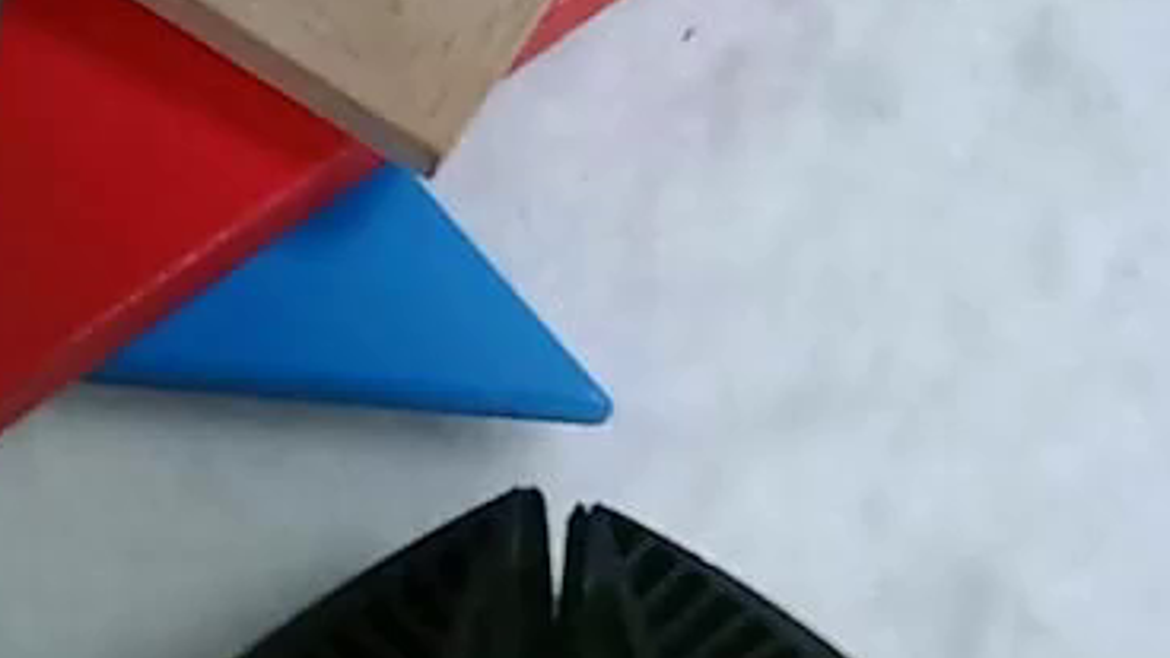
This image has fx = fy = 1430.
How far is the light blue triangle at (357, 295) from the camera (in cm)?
12.5
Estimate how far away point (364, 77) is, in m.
0.117
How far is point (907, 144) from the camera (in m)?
0.140
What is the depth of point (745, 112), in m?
0.137
